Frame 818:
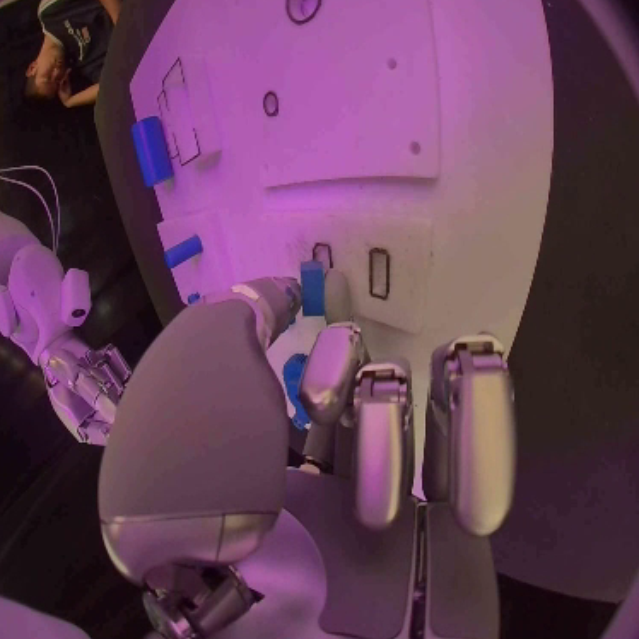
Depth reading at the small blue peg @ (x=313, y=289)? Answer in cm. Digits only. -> 13.9
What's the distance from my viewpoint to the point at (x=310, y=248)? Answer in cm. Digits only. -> 14.8
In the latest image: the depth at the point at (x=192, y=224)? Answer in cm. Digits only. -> 21.2
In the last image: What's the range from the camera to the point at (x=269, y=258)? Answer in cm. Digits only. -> 17.7
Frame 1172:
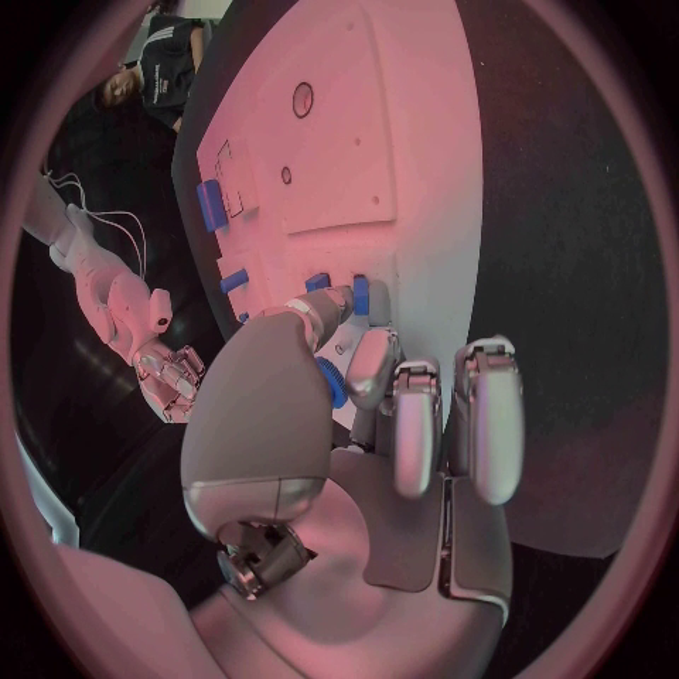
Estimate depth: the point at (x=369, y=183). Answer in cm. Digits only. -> 10.4
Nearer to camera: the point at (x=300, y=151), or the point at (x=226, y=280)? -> point at (x=300, y=151)
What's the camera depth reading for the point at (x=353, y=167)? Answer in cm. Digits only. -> 10.4
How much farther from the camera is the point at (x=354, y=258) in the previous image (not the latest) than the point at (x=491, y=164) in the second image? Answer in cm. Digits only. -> 6.8
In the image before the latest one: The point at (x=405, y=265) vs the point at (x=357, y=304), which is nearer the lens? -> point at (x=405, y=265)
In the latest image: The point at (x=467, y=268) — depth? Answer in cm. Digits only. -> 9.8
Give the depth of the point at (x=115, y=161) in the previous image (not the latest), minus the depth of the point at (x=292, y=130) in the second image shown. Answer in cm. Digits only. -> 18.3
